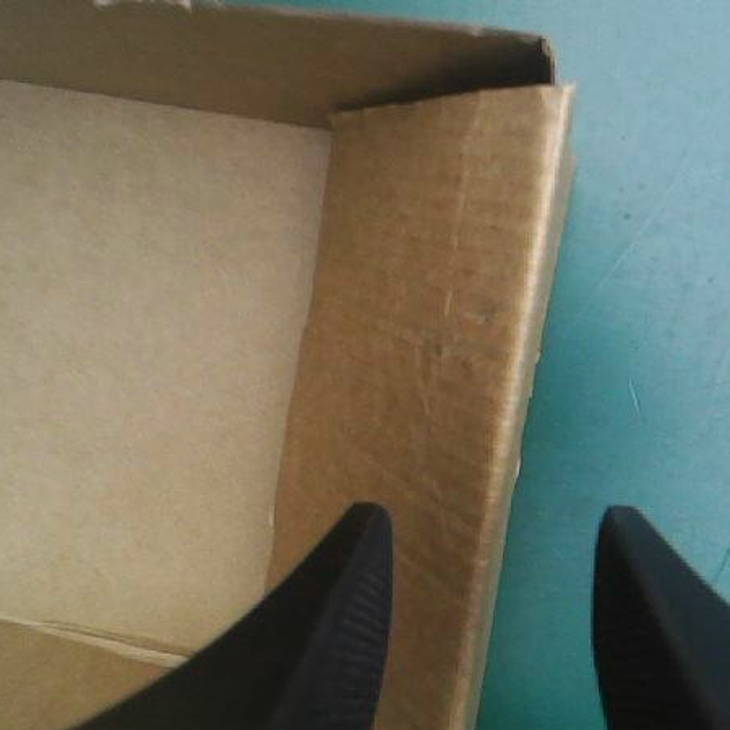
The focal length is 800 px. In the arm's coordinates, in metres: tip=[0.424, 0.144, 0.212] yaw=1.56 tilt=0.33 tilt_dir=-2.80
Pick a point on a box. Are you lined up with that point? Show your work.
Box: pixel (195, 380)
Going straight down, the gripper lands at: (534, 437)
Error right in the picture ≈ -0.108 m
Error up in the picture ≈ 0.015 m
Picture right, in the arm's axes = (cos(yaw), sin(yaw)) = (cos(1.56), sin(1.56)) = (0.011, 1.000)
Picture up, in the arm's axes = (-sin(yaw), cos(yaw)) = (-1.000, 0.011)
Move = error right × picture right + error up × picture up = -0.108 × (0.011, 1.000) + 0.015 × (-1.000, 0.011) = (-0.016, -0.108) m
New position = tip + move = (0.424, 0.144) + (-0.016, -0.108) = (0.408, 0.036) m
Length of the move = √((-0.016)² + (-0.108)²) = 0.109 m
Lined up (within 0.02 m)? 0.109 ≥ 0.02, so no
